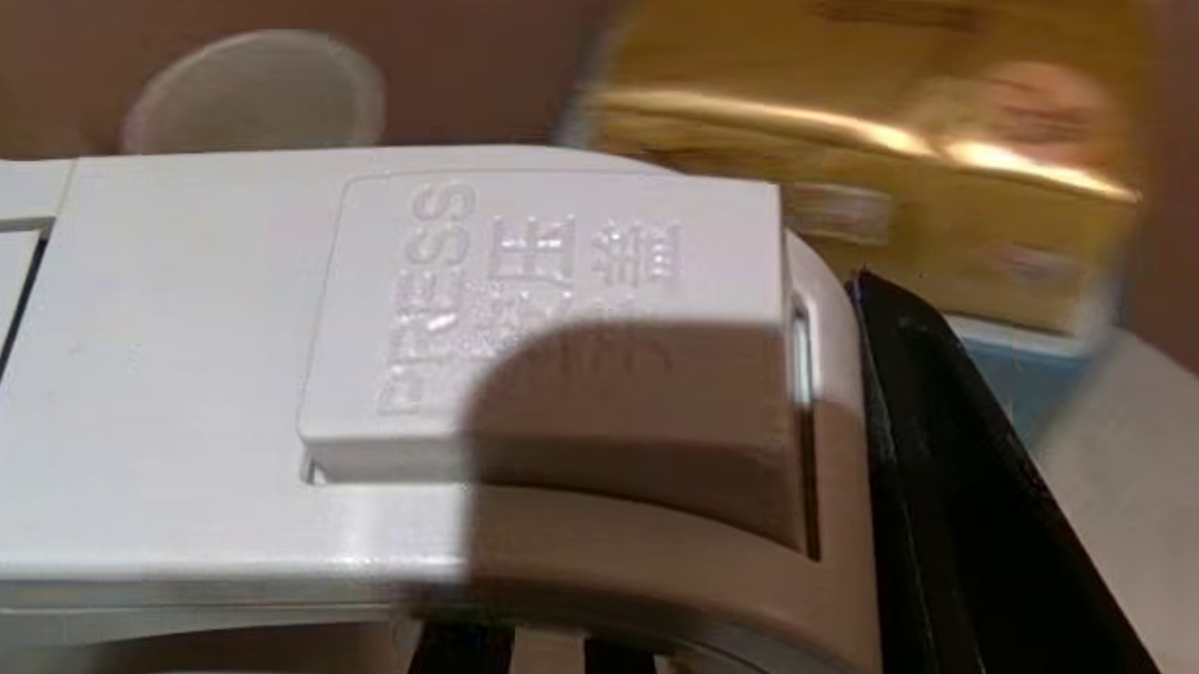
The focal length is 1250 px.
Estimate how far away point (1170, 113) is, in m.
0.464
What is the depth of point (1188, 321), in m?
0.582
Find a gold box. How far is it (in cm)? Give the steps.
Pixel: (885, 61)
Endpoints: (609, 41), (1142, 151)
Apparent span = √((1142 − 609)² + (151 − 41)²) = 544 px
Real span ≈ 12.9 cm
Depth = focal length × real span ÷ apparent span = 1250 × 12.9 ÷ 544 = 29.6 cm
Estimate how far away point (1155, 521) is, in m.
0.402
